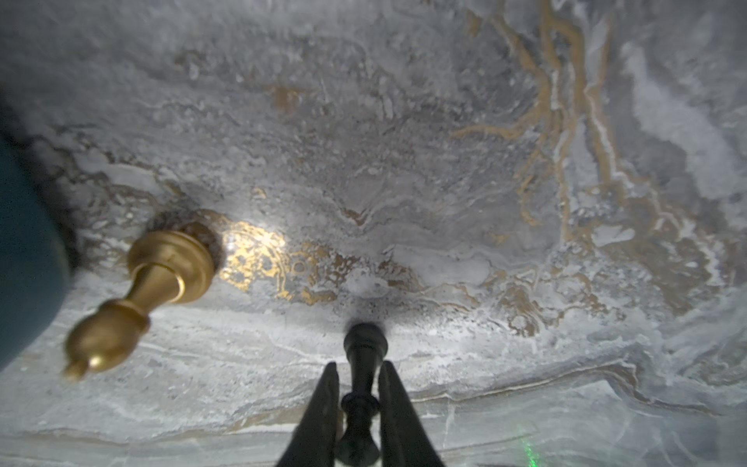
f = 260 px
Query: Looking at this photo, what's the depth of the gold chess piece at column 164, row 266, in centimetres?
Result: 7.9
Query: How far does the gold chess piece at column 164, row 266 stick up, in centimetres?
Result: 3.7
